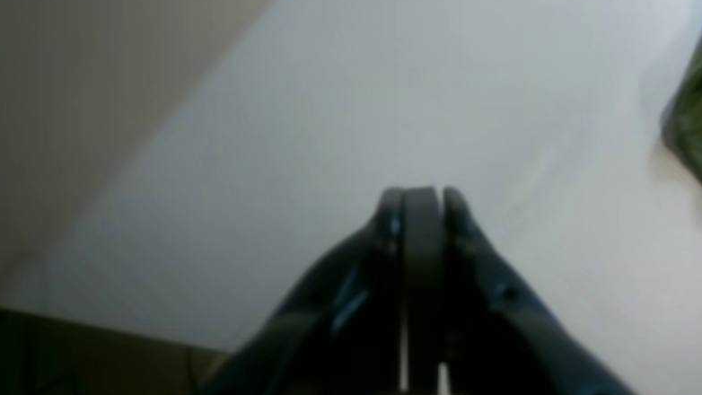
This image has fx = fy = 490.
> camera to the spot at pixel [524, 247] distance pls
about 20.9 centimeters
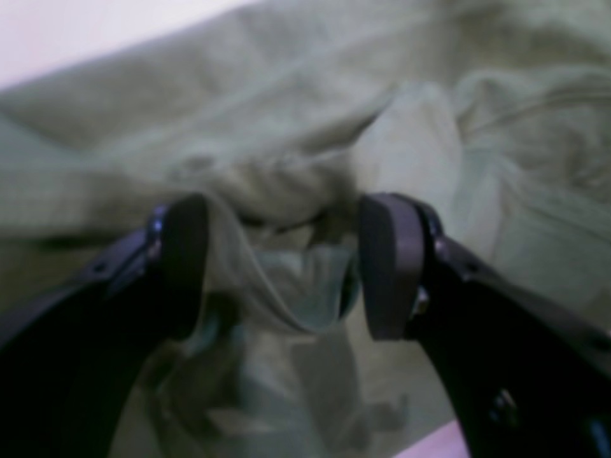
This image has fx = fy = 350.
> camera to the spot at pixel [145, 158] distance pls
about 13.8 centimeters
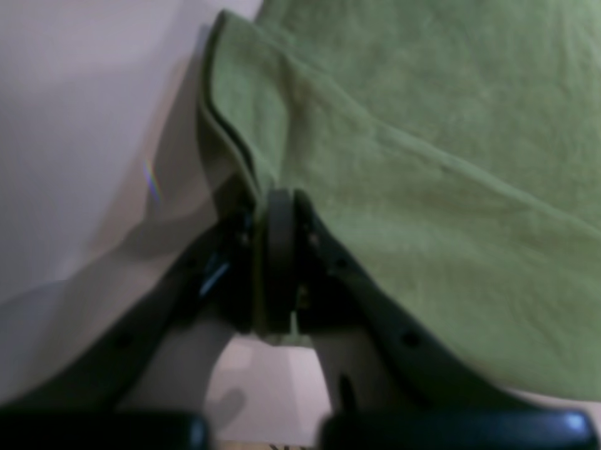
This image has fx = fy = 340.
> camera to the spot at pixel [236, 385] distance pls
about 13.5 centimeters
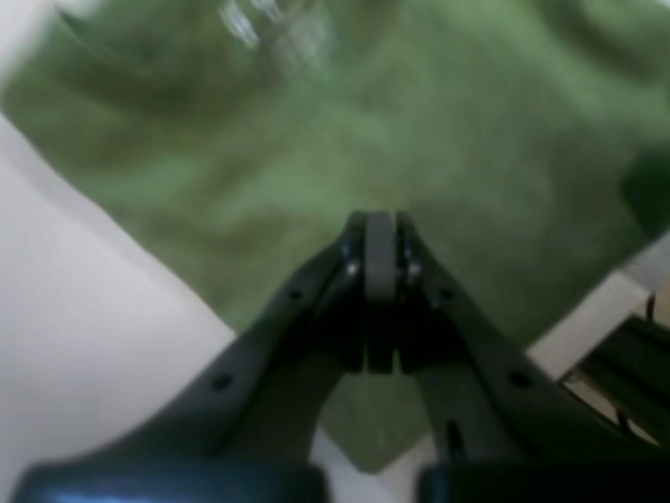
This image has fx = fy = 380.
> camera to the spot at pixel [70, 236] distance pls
about 18.0 centimeters
